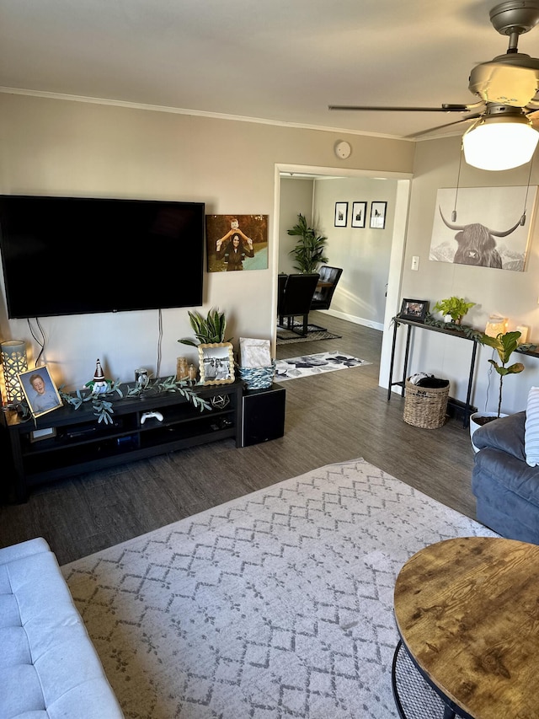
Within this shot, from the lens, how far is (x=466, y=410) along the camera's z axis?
4.30 metres

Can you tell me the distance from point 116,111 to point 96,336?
1.51 m

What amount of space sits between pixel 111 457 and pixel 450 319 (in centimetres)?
307

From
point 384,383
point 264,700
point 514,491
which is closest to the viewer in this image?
point 264,700

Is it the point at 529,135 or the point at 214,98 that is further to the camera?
the point at 214,98

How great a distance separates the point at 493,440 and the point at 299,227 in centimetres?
666

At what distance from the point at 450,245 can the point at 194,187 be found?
2317 millimetres

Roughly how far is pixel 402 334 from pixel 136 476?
301 cm

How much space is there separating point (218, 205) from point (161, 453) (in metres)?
1.92

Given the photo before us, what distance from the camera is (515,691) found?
1372 millimetres

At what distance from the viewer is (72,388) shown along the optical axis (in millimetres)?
3465

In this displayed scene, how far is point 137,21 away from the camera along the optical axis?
1.86 meters

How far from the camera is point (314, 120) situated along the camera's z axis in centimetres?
372

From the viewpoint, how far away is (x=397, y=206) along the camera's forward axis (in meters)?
4.84

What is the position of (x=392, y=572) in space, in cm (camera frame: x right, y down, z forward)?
(62, 108, 247)

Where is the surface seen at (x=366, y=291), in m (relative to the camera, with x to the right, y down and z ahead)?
(1.61, -1.13, 8.05)

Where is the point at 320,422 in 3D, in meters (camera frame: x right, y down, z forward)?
(0.45, 0.56, 4.33)

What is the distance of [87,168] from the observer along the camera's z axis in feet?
10.5

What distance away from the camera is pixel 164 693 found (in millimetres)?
1844

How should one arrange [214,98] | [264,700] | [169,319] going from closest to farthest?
1. [264,700]
2. [214,98]
3. [169,319]

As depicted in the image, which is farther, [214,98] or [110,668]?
[214,98]

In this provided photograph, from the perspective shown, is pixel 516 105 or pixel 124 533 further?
pixel 124 533

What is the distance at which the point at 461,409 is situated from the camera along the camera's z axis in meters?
4.45
